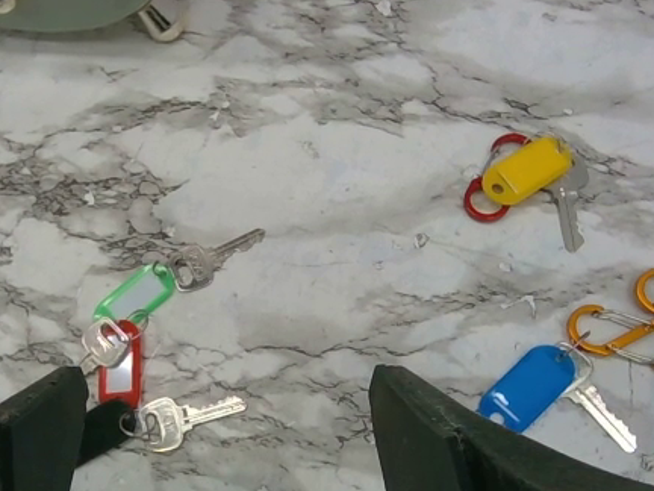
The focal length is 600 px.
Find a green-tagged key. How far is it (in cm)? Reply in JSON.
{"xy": [135, 297], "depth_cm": 31.4}
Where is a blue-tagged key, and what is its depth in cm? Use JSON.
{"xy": [529, 387], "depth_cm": 26.0}
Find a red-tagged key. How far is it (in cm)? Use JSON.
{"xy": [123, 370], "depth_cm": 29.8}
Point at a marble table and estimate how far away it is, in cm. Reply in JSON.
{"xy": [373, 75], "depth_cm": 33.4}
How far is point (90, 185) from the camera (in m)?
0.34
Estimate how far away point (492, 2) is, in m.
0.34
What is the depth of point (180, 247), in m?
0.32
